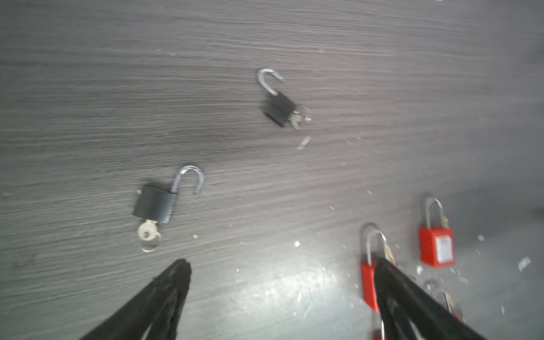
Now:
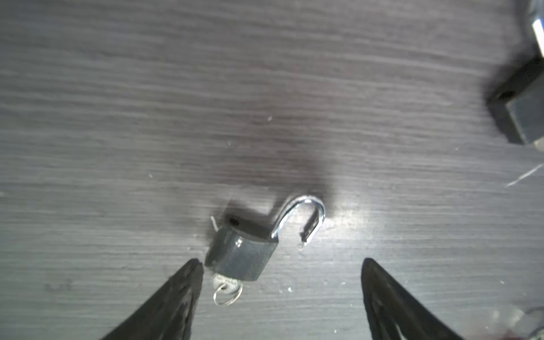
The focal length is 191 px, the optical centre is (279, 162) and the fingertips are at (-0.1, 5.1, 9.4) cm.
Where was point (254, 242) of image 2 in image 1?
[162, 193]
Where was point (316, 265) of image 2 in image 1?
[208, 213]
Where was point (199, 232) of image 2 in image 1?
[130, 201]
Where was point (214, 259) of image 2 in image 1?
[139, 208]
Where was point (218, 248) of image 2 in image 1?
[141, 200]
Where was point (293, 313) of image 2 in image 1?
[202, 257]
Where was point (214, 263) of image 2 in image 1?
[138, 210]
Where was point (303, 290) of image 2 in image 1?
[204, 236]
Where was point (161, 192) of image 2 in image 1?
[107, 179]
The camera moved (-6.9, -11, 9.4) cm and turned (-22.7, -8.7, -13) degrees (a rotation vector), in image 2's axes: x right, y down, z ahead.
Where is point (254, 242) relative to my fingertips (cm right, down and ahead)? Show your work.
Same point in image 1: (162, 193)
Lens distortion: small
Without the rotation = (162, 193) rotated by (22.7, 8.7, 13) degrees = (200, 94)
Parallax in y = 94 - 242 = -148 px
Pixels from centre = 94 - 162 = -68 px
Depth = (focal length * move down - pixels from centre * move ahead) / parallax = (191 * (-11) - (-68) * 9.4) / (-148) = (-2101 - (-639.2)) / (-148) = -1461.8 / (-148) = 9.9 cm
Right of the camera ~ -1.3 cm
Down from the camera ~ 3.9 cm
From the fingertips = (right, down, depth) - fingertips = (-1.3, 3.9, 9.9) - (-0.1, 5.1, 9.4) = (-1.2, -1.2, 0.5) cm
Between the fingers? maybe
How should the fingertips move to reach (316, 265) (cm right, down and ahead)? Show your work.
Same point in image 1: (208, 213)
Lens distortion: small
Without the rotation = (208, 213) rotated by (22.7, 8.7, 13) degrees = (239, 123)
Parallax in y = 123 - 265 = -142 px
Pixels from centre = 123 - 162 = -39 px
Depth = (focal length * move down - pixels from centre * move ahead) / parallax = (191 * (-11) - (-39) * 9.4) / (-142) = (-2101 - (-366.6)) / (-142) = -1734.4 / (-142) = 12.2 cm
Right of the camera ~ 2.4 cm
Down from the camera ~ 6.2 cm
From the fingertips = (right, down, depth) - fingertips = (2.4, 6.2, 12.2) - (-0.1, 5.1, 9.4) = (2.5, 1.1, 2.8) cm
Between the fingers? no
